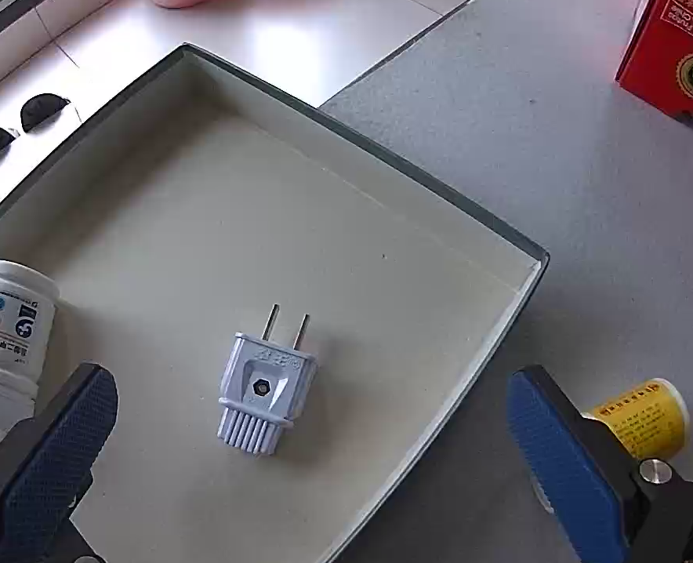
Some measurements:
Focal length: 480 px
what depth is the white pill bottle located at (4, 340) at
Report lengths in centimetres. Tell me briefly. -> The white pill bottle located at (4, 340) sits about 15.7 cm away.
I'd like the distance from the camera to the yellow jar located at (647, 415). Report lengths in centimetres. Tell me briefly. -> Depth: 15.0 cm.
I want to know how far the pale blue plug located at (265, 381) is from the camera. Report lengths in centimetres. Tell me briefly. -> I'd estimate 17.0 cm.
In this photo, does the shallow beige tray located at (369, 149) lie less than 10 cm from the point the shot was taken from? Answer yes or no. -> no
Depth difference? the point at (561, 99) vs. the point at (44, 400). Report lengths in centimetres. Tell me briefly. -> Depth difference is 6.7 cm.
